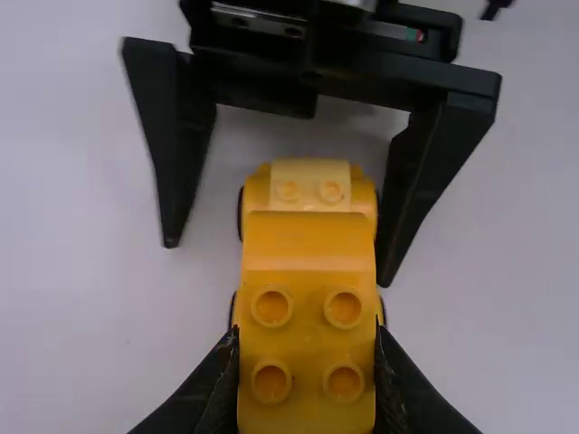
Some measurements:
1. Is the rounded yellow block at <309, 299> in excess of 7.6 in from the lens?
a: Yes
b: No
b
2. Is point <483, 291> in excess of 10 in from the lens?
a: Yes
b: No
b
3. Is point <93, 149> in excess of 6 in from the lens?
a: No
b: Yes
b
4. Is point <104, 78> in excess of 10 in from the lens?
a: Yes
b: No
b
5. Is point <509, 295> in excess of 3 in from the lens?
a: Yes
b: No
a
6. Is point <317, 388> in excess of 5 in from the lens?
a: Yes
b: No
b
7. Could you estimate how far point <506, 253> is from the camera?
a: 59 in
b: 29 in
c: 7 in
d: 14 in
c
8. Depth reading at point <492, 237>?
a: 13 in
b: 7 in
b
